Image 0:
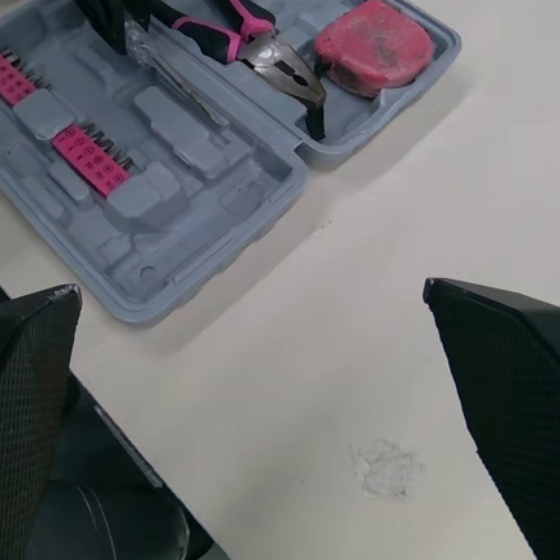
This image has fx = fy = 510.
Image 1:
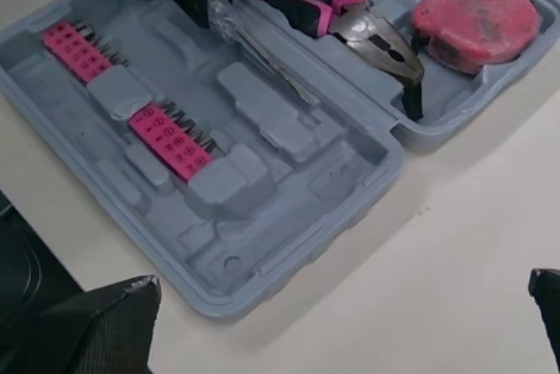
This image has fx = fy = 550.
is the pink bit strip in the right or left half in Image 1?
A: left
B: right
A
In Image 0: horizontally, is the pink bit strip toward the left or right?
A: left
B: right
A
